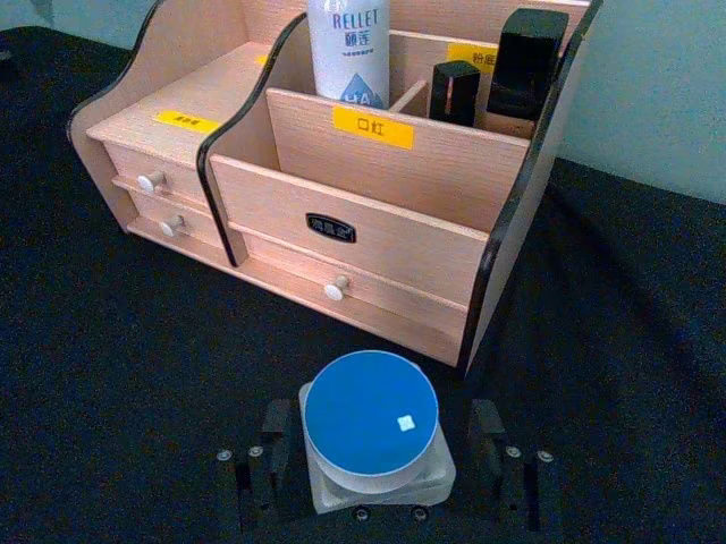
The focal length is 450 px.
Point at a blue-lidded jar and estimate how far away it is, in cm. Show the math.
Location: (371, 411)
Edge pixels: (304, 441), (439, 423)
Apparent size = sqrt((439 - 304)^2 + (441 - 423)^2) = 136 px
Physical size ≈ 5.2 cm
Depth = focal length * physical size / apparent size = 450 * 5.2 / 136 = 17.2 cm
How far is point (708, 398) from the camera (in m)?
0.226
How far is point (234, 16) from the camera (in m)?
0.367
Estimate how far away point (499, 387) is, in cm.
24.0
